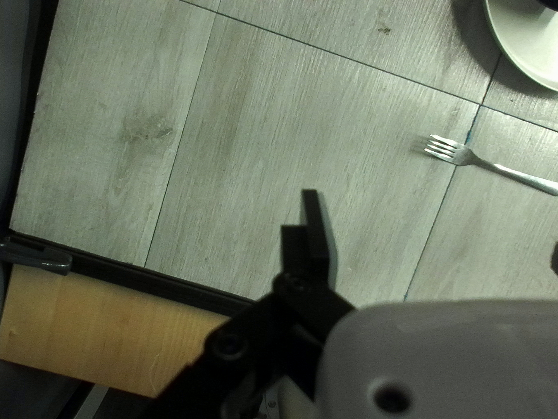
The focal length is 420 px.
**Estimate the distance from the camera to the spot at pixel (218, 30). Measure in inches. Return JSON.**
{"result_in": 17.3}

**How long would a straight line from the spot at pixel (30, 23) to the spot at pixel (272, 373) be? Measure in inches. Return JSON.**
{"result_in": 19.1}

**At what distance from the camera does the spot at pixel (29, 234) appear? Measure in inches. Return JSON.**
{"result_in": 18.4}

**Between the spot at pixel (29, 234) and the spot at pixel (19, 29), how far is it? Measure in inches. Return JSON.**
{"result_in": 8.6}

**Let me know the depth of the spot at pixel (30, 23). Measure in inches. Return JSON.**
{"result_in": 17.2}

**Tell me the distance between the camera and the spot at pixel (83, 190). Measure in inches. Return JSON.**
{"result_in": 18.2}

